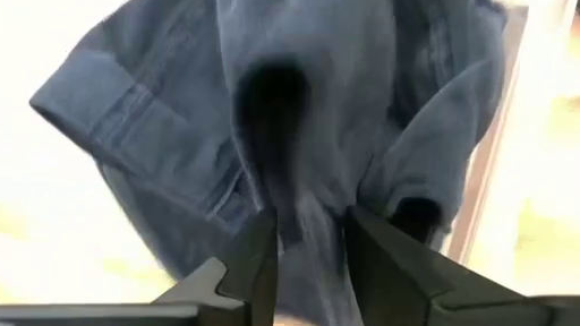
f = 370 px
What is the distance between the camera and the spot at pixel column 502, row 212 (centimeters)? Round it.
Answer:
25
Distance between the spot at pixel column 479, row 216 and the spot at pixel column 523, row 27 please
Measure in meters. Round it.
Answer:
0.14
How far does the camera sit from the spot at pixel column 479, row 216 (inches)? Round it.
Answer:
10
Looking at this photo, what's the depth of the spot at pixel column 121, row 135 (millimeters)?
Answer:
147
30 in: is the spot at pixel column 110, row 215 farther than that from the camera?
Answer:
No.
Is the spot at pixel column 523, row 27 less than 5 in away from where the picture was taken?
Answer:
No.
